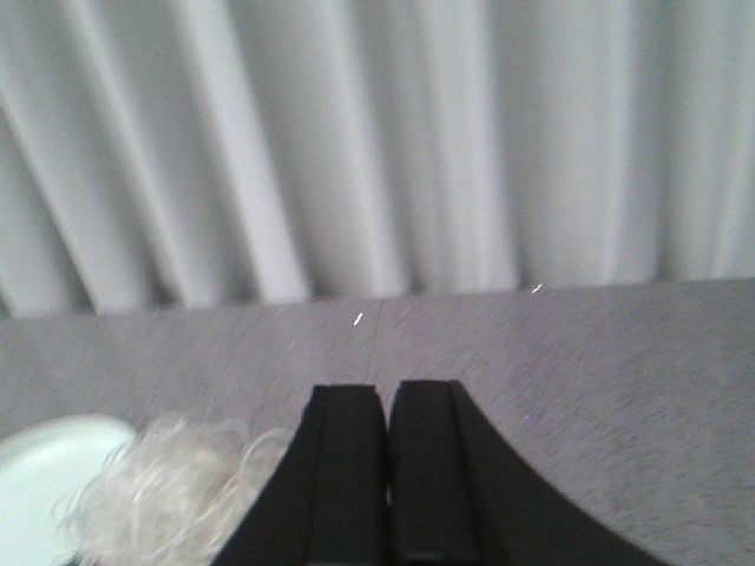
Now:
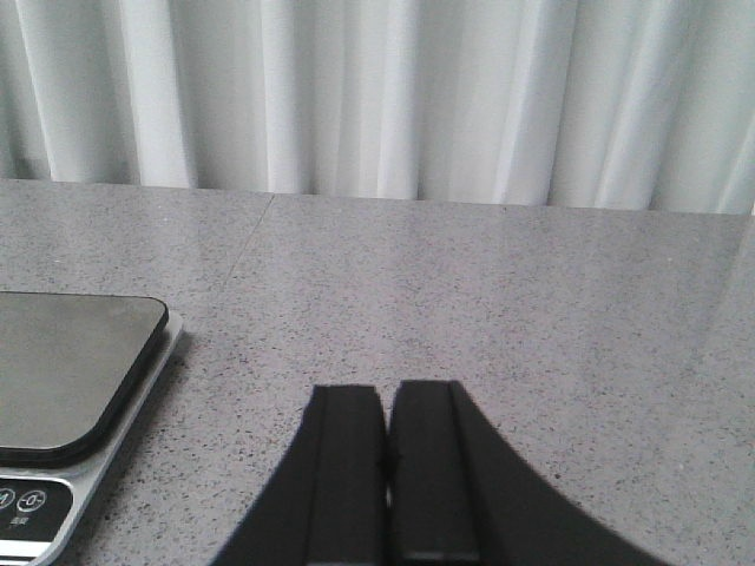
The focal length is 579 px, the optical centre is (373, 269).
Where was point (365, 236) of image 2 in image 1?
[477, 344]
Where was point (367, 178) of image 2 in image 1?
[469, 269]
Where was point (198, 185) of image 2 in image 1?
[314, 295]
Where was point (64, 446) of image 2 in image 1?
out of view
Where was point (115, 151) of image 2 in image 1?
[237, 269]
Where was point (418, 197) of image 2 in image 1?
[523, 285]
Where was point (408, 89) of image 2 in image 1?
[503, 190]
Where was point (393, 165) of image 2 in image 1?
[495, 258]
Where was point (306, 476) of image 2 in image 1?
on the gripper
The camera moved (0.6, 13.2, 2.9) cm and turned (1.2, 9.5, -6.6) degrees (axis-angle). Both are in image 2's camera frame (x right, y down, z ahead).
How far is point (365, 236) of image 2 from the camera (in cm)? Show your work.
Same point in image 1: (477, 344)
Lens distortion: small
Corrected for the turn = (477, 344) rotated by (-1.2, -9.5, 6.6) degrees = (370, 361)
Shift in y = 361 - 236 = 125 px
Pixels from centre = 361 - 269 = 92 px
Depth = (focal length · move down - pixels from centre · move ahead) / shift = (579 · 13.2 - 92 · 2.9) / 125 = (7642.8 - 266.8) / 125 = 7376 / 125 = 59.0 cm
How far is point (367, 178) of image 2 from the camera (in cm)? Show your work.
Same point in image 1: (469, 269)
Lens distortion: small
Corrected for the turn = (469, 269) rotated by (-1.2, -9.5, 6.6) degrees = (371, 286)
Shift in y = 286 - 178 = 108 px
Pixels from centre = 286 - 269 = 17 px
Depth = (focal length · move down - pixels from centre · move ahead) / shift = (579 · 13.2 - 17 · 2.9) / 108 = (7642.8 - 49.3) / 108 = 7593.5 / 108 = 70.3 cm
